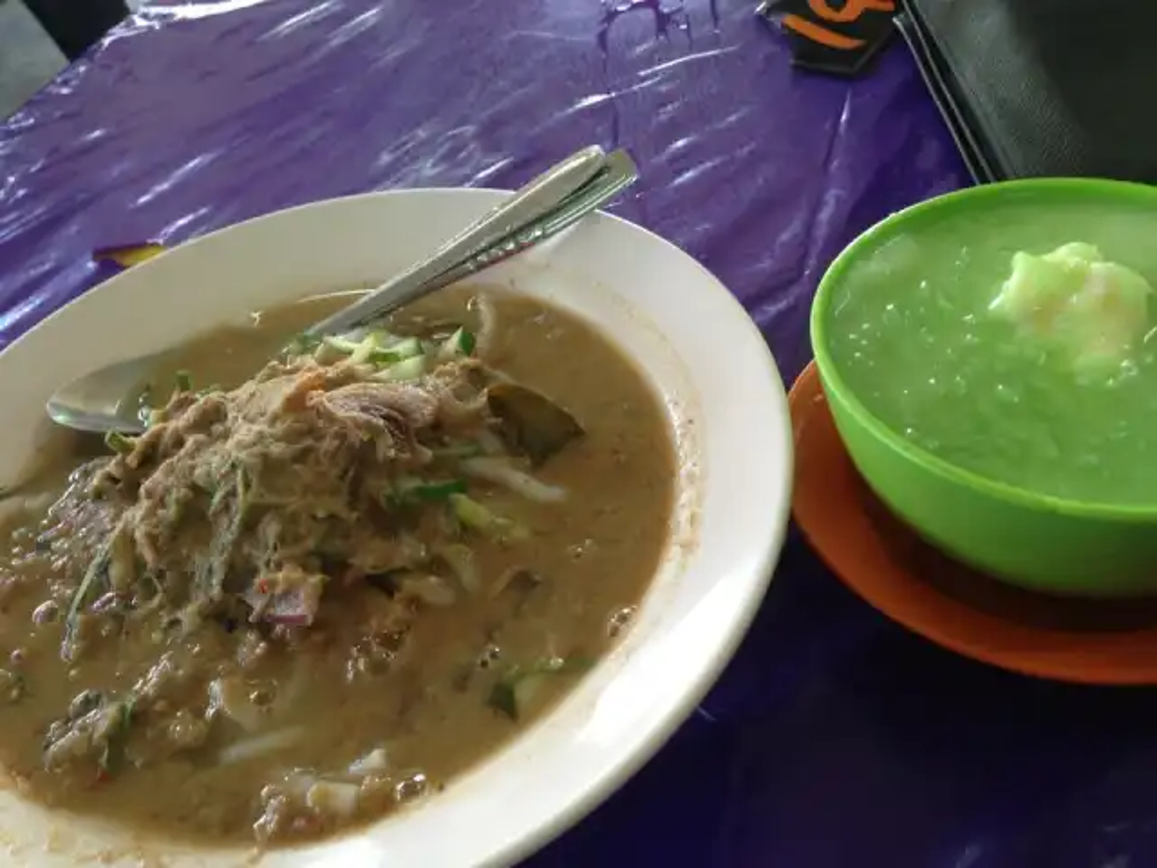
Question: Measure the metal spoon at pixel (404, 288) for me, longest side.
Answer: About 17.7 centimetres.

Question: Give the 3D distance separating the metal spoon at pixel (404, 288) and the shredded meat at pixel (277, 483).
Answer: About 8.7 centimetres.

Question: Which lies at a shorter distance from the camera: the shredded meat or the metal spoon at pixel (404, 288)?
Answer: The shredded meat.

